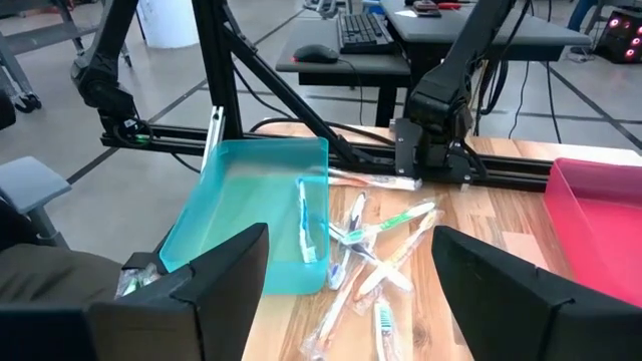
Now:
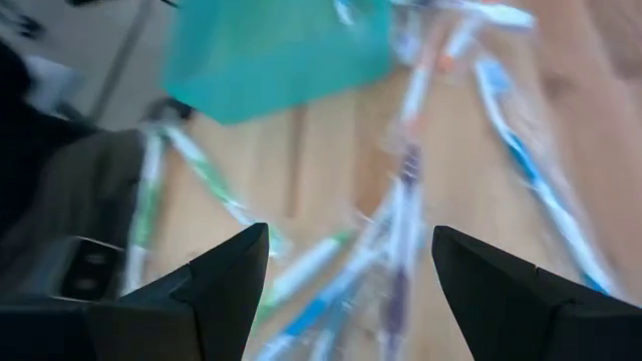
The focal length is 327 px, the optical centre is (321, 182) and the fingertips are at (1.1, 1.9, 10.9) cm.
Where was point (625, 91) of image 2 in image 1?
[459, 351]
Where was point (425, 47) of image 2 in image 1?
[348, 280]
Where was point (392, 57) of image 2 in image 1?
[326, 280]
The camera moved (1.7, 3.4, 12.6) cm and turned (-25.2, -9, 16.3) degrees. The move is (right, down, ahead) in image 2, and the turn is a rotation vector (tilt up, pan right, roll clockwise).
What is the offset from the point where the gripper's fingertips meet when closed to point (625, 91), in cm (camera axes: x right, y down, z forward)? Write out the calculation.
In image 1: (459, 351)
Lens distortion: small
Without the rotation = (459, 351) rotated by (25.2, 9, -16.3) degrees = (530, 152)
Parallax in x = 530 - 625 = -95 px
Pixels from centre = 530 - 321 = 209 px
Depth = (focal length * move right - pixels from centre * move ahead) / parallax = (327 * 1.7 - 209 * 12.6) / (-95) = (555.9 - 2633.4) / (-95) = -2077.5 / (-95) = 21.9 cm
Right of the camera ≈ 20.6 cm
Down from the camera ≈ -6.1 cm
Offset = (right, down, depth) - fingertips = (20.6, -6.1, 21.9) - (1.1, 1.9, 10.9) = (19.5, -8.0, 11.0) cm
Would the fingertips close on that exact spot? no
